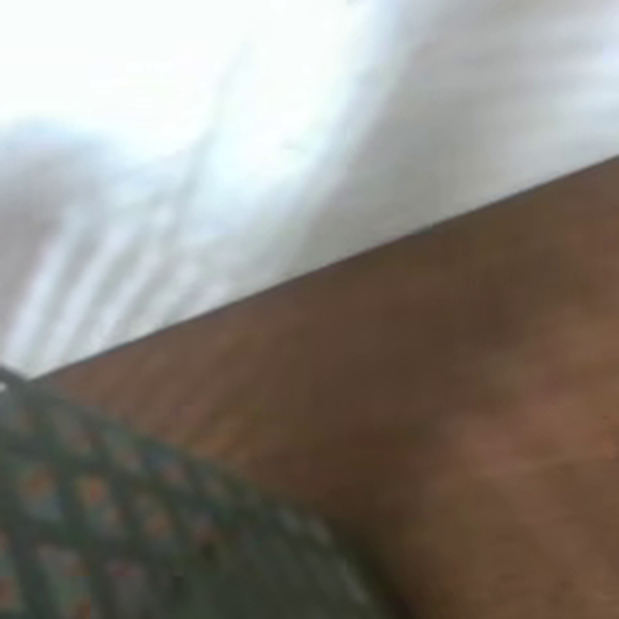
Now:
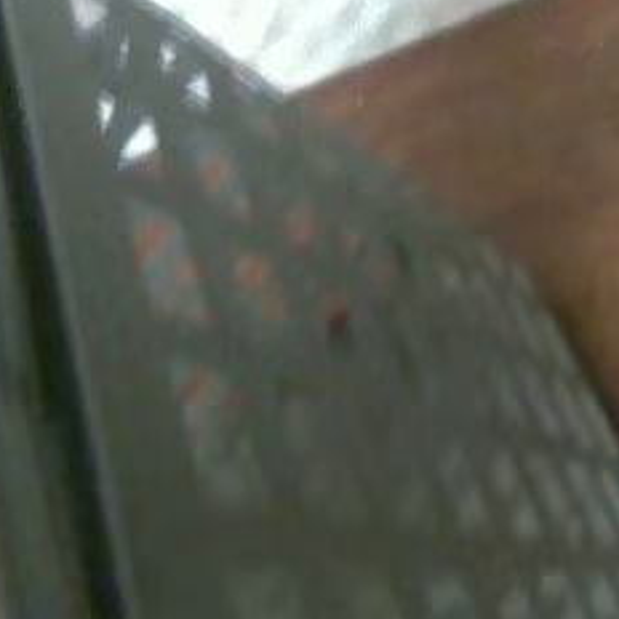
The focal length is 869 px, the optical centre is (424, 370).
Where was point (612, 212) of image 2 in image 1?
[431, 432]
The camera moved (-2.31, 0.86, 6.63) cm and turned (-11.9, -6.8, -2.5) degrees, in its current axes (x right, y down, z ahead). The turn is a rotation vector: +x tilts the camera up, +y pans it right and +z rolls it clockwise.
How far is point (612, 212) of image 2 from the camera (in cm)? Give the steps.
Same point in image 1: (431, 432)
Lens distortion: small
With the camera's turn undone = (431, 432) rotated by (11.9, 6.8, 2.5) degrees = (537, 253)
Shift in x = 537 - 612 = -75 px
Pixels from centre = 537 - 424 = 113 px
Depth = (focal length * move right - pixels from centre * move ahead) / shift = (869 * (-2.31) - 113 * 6.63) / (-75) = (-2007.39 - 749.19) / (-75) = -2756.58 / (-75) = 36.8 cm
